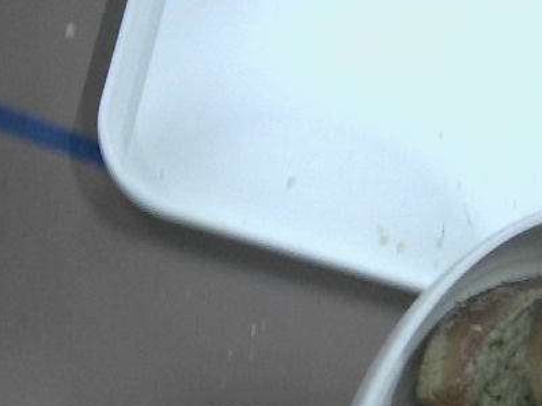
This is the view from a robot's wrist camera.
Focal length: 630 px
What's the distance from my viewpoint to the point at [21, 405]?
227 millimetres
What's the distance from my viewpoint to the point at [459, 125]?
323 millimetres
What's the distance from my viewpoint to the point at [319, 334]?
277 millimetres
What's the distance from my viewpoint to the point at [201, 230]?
263 millimetres
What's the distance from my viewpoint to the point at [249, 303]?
267 millimetres
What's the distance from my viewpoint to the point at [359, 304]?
286 millimetres
